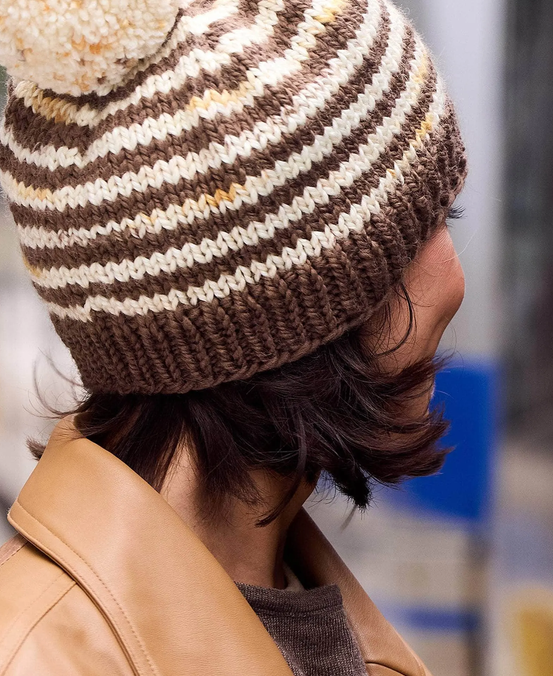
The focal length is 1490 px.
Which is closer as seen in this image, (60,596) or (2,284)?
(60,596)

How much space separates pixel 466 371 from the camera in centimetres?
372

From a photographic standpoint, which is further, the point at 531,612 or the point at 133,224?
the point at 531,612

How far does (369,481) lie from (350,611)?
0.46ft

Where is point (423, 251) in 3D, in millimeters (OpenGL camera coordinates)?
(145, 85, -1472)

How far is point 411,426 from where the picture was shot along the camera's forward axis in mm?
1486

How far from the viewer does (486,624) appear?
3.65 m

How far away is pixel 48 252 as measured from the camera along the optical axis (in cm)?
139

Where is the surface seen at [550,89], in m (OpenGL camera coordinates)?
(0.60, 0.54, -3.29)

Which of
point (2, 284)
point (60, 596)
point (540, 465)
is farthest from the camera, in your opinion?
point (2, 284)

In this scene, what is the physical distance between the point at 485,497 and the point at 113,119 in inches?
106

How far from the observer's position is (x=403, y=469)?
1.49 m

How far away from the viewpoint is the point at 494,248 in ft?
12.0

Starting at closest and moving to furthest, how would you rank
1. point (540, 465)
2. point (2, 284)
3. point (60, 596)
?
point (60, 596) → point (540, 465) → point (2, 284)

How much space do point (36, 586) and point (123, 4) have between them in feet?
1.64

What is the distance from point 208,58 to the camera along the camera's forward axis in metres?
1.33

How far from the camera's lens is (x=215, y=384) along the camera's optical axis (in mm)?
1389

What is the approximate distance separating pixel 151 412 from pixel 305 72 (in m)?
0.36

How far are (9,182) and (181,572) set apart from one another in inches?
16.5

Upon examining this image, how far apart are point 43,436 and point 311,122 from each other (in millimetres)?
905

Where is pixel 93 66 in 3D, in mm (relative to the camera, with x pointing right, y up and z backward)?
(-158, 235, -1286)

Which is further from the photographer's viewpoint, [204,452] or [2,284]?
[2,284]

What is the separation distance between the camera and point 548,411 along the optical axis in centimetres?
330
